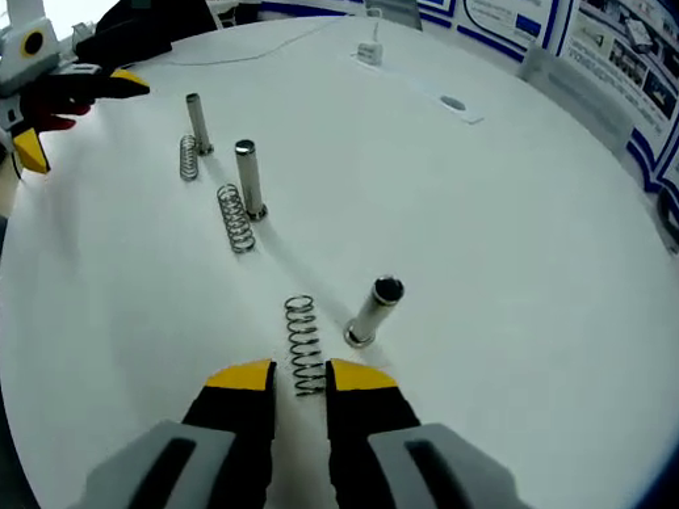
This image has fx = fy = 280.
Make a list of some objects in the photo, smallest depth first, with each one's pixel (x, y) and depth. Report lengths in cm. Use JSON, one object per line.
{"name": "metal pin", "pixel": [386, 291], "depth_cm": 9.2}
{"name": "metal spring", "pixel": [309, 373], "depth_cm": 12.5}
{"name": "metal spring", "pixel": [240, 236], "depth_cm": 17.3}
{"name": "metal pin", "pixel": [255, 207], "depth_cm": 17.8}
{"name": "metal pin", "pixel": [193, 101], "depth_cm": 19.0}
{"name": "metal spring", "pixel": [188, 169], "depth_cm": 21.0}
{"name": "white power strip", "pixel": [369, 53], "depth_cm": 37.6}
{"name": "gray chair", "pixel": [227, 19], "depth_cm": 172.6}

